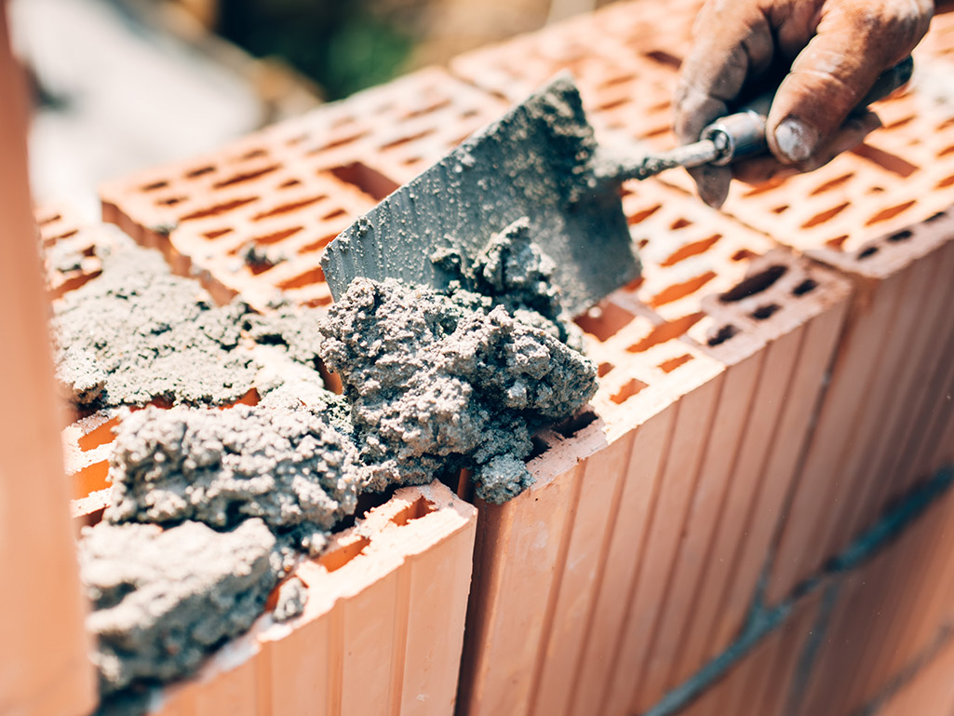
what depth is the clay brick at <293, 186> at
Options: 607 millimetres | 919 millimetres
607 millimetres
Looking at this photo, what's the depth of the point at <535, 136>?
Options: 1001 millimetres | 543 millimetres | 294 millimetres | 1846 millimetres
543 millimetres
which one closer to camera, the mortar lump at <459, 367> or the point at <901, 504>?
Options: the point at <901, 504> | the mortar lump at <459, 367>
the mortar lump at <459, 367>
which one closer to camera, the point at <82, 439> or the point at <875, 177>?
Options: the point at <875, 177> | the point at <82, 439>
the point at <82, 439>
